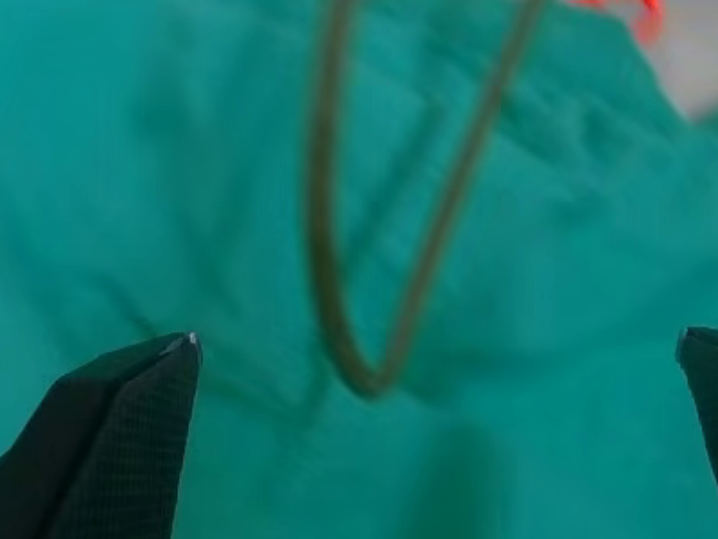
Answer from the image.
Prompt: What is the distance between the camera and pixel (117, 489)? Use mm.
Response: 73 millimetres

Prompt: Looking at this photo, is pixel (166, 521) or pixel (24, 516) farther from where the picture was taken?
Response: Pixel (166, 521)

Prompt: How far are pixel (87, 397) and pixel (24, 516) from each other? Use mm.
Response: 16 millimetres

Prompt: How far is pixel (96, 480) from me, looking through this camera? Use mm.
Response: 68 millimetres

